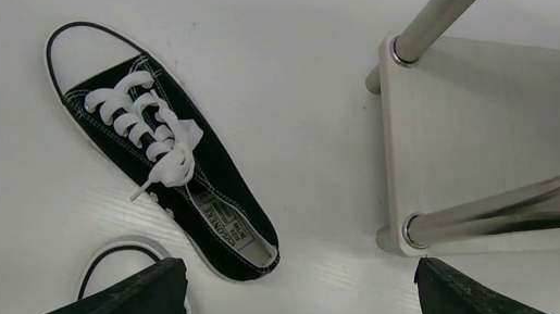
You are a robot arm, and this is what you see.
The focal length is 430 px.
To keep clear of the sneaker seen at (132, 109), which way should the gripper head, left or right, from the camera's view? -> Right.
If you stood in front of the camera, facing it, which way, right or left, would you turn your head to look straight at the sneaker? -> Right.
